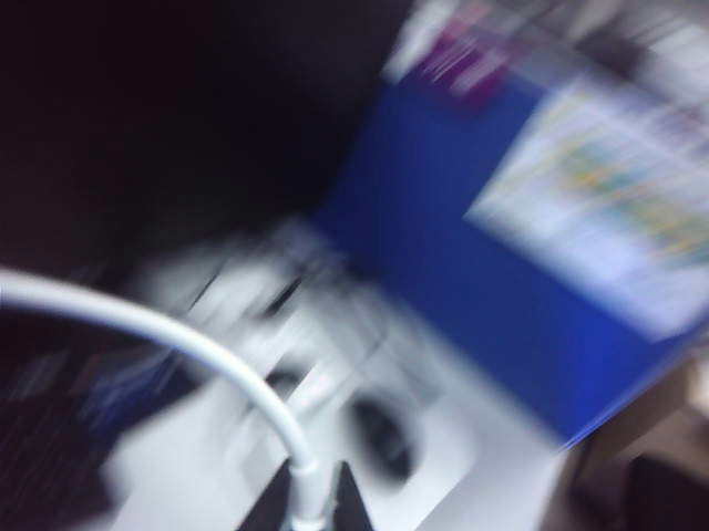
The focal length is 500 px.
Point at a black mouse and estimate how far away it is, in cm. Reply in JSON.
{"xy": [388, 439], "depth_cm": 52.6}
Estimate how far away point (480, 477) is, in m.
0.634
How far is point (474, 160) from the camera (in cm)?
69.5
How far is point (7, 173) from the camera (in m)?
0.263
